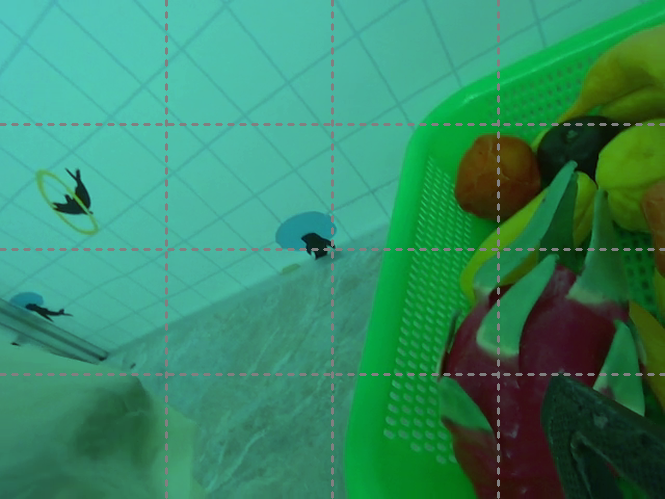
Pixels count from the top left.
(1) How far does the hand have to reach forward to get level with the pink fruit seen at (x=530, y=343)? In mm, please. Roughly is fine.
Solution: 79 mm
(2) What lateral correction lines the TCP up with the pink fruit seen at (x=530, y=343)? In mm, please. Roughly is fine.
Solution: Right by 86 mm
